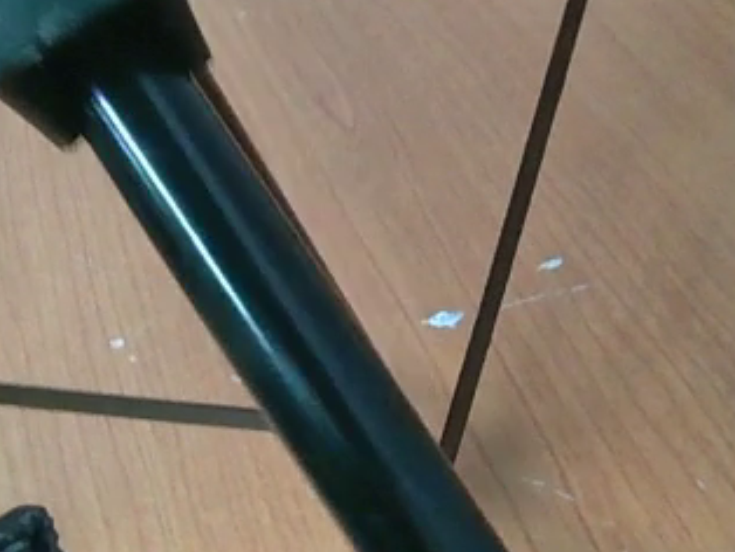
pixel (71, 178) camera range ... 39.3 cm
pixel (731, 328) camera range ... 25.9 cm
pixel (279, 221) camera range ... 9.2 cm
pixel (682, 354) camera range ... 26.0 cm
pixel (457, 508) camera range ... 9.1 cm
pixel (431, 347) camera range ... 28.8 cm
